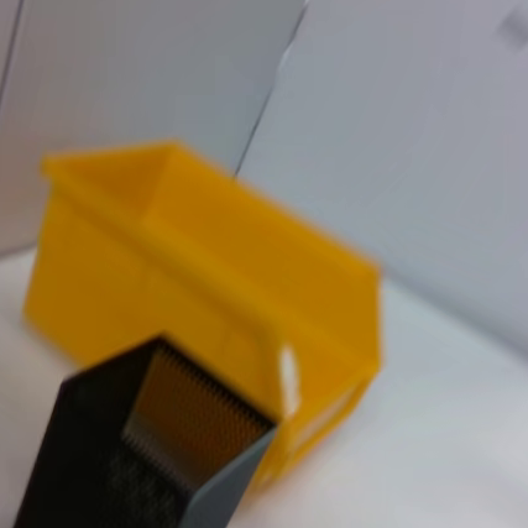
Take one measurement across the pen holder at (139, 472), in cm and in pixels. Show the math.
Physical size ≈ 9.4 cm
Edge pixels: (42, 440), (236, 505)
Size in pixels = sqrt((236 - 42)^2 + (505 - 440)^2) = 205 px
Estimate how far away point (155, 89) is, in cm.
64.2
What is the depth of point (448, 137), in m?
0.769
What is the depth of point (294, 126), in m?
0.856
